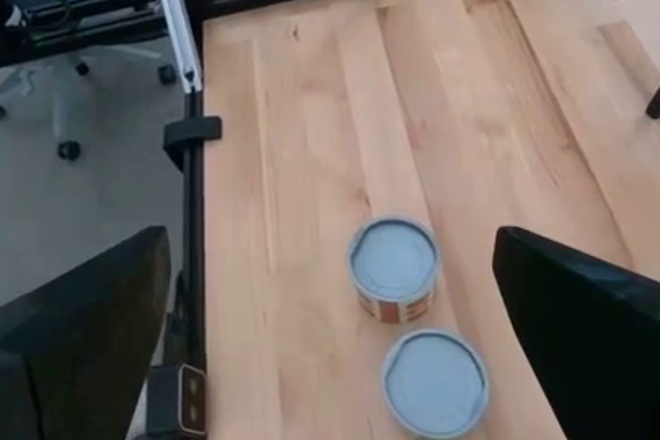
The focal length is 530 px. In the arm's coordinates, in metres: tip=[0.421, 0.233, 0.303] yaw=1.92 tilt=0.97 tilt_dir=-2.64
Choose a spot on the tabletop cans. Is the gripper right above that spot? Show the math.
Tabletop cans: at (393, 268)
Going straight down, the gripper lands at: (406, 420)
Offset right in the image ≈ 0.002 m
Offset up in the image ≈ 0.097 m
Image right, in the arm's axes = (cos(yaw), sin(yaw)) = (cos(1.92), sin(1.92)) = (-0.342, 0.940)
Image up, in the arm's axes = (-sin(yaw), cos(yaw)) = (-0.940, -0.342)
Move = offset right * image right + offset up * image up = 0.002 * (-0.342, 0.940) + 0.097 * (-0.940, -0.342) = (-0.092, -0.031) m
Target = tip + move = (0.421, 0.233) + (-0.092, -0.031) = (0.329, 0.202) m
Distance to move = sqrt((-0.092)^2 + (-0.031)^2) = 0.097 m
Lined up (within 0.02 m)? 0.097 >= 0.02, so no
